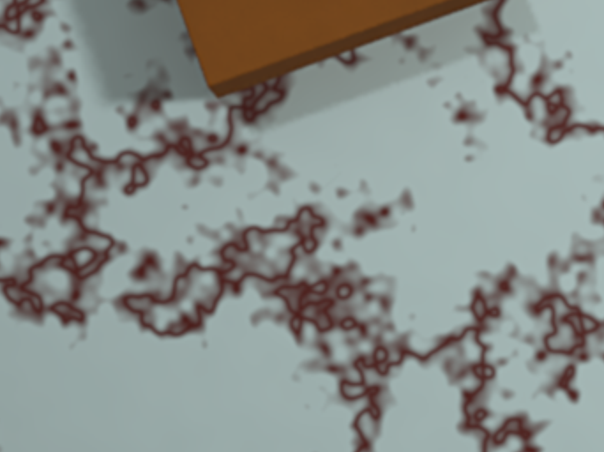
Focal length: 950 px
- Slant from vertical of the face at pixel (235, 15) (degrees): 90
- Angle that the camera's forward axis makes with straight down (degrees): 1
